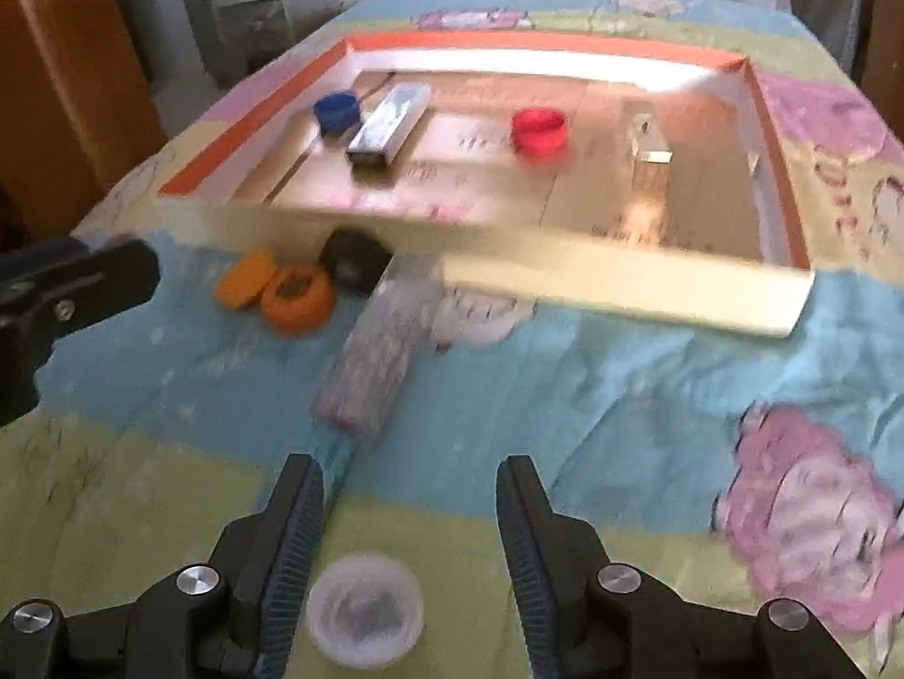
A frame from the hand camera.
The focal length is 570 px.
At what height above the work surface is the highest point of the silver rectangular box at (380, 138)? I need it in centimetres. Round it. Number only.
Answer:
2
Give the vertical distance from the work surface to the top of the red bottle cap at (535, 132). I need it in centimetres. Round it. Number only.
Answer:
2
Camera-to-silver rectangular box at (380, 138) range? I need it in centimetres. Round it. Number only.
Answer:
30
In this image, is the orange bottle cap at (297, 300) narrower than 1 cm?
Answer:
no
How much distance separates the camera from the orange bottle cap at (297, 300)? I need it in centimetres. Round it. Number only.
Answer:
23
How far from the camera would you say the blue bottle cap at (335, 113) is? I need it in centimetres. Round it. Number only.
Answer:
33
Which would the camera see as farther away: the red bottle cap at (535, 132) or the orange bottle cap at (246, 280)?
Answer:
red bottle cap
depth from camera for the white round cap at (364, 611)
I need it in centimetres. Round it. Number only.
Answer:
14
